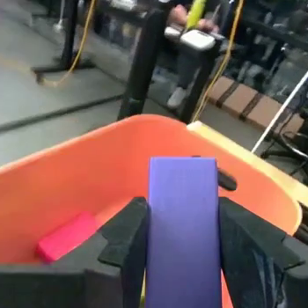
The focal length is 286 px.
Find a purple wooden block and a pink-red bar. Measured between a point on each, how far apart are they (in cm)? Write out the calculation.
Purple wooden block: at (183, 219), depth ≈ 9.4 cm
Pink-red bar: at (67, 238), depth ≈ 26.1 cm
Gap across the image ≈ 9.9 cm
Depth gap = 26.1 - 9.4 = 16.7 cm
Total distance = sqrt(gap across the image^2 + depth gap^2) = sqrt(9.9^2 + 16.7^2) = 19.4 cm
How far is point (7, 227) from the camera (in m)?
0.211
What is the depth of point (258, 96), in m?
3.143
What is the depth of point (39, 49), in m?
3.008
